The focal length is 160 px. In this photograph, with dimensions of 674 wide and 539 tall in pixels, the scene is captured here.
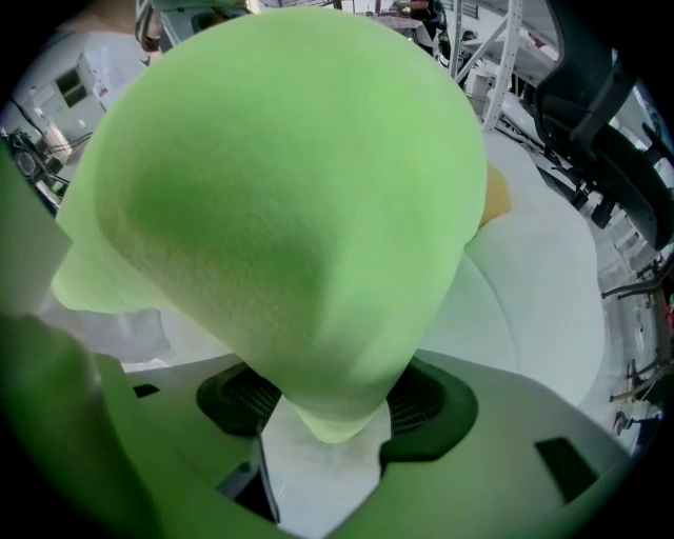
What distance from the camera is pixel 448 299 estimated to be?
0.11 metres

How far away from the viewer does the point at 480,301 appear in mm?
98

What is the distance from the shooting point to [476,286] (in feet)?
0.35

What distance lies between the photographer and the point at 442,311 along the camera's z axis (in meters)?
0.11

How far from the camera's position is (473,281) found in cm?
11.0

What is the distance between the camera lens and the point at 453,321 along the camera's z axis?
0.321 feet

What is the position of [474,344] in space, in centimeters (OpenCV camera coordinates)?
(9.6, 5.6, 8.3)

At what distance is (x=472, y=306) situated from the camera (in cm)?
9.8

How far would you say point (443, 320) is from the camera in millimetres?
101

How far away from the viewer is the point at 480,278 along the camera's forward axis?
109 millimetres
